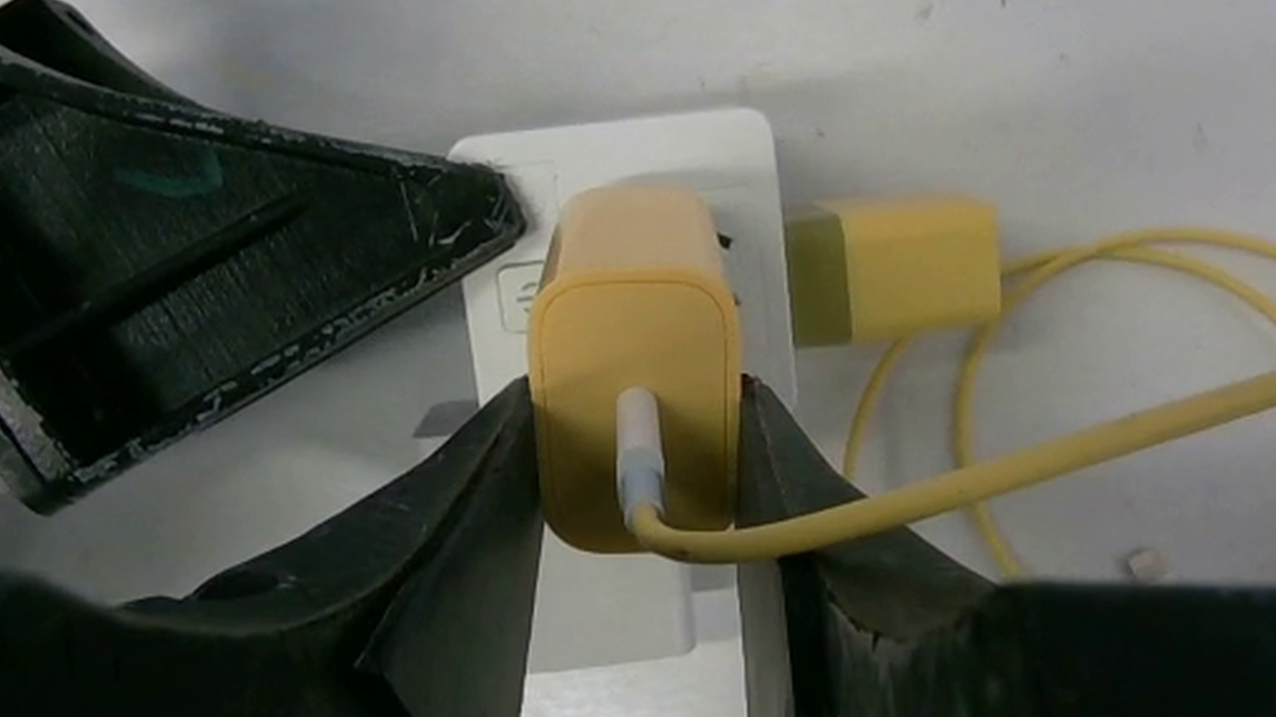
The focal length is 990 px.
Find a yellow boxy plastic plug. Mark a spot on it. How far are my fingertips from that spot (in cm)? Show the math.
Where the fingertips would meet: pixel (639, 410), depth ≈ 14.9 cm
Yellow boxy plastic plug: pixel (635, 312), depth ≈ 13.0 cm
Ahead = object depth − fingertip depth = 13.0 − 14.9 = -1.9 cm
Right of the fingertips ≈ 0.0 cm
Down from the fingertips ≈ -1.5 cm
Total distance = √(ahead² + right² + down²) = √((-1.9)² + 0.0² + (-1.5)²) = 2.4 cm
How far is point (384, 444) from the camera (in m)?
0.256
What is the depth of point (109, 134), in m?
0.159
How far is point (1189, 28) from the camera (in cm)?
25.0
